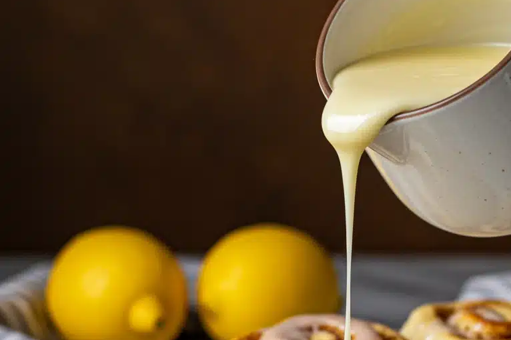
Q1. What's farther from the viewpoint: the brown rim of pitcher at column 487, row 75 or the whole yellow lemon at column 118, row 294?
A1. The whole yellow lemon.

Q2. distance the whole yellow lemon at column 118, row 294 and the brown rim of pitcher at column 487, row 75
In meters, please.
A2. 0.317 m.

